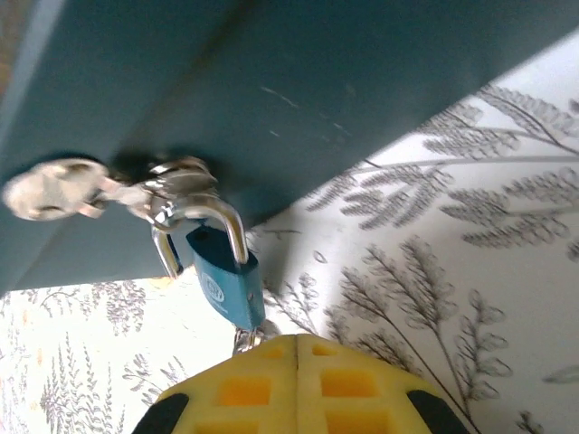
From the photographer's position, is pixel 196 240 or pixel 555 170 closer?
pixel 555 170

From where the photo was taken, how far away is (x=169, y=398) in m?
0.062

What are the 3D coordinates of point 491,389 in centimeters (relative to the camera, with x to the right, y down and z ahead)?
(4.1, 3.5, 7.1)

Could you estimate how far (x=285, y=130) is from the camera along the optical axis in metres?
0.073

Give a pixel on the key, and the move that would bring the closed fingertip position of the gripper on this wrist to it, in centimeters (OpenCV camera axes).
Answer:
[242,340], offset (-1.8, 0.7, 2.8)

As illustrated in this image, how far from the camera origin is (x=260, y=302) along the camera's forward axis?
95 mm

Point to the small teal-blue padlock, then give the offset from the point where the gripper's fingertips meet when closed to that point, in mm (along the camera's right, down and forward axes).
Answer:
[224, 281], offset (-18, -19, -5)

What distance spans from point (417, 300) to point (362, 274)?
0.051ft

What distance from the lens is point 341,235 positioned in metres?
0.097

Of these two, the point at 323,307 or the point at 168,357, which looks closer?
the point at 323,307

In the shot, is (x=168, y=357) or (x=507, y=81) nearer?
(x=507, y=81)

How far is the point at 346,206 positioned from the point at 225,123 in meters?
0.044

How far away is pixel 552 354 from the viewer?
0.065m

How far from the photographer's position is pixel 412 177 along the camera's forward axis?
0.085 metres

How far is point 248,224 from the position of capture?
116 mm

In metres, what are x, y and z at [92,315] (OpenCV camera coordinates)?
(-0.122, 0.060, 0.214)

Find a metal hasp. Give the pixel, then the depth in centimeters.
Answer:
[176,176], 7.2 centimeters

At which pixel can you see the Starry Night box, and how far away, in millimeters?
[317,90], 64 millimeters

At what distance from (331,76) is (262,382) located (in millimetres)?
61

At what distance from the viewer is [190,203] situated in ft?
0.245
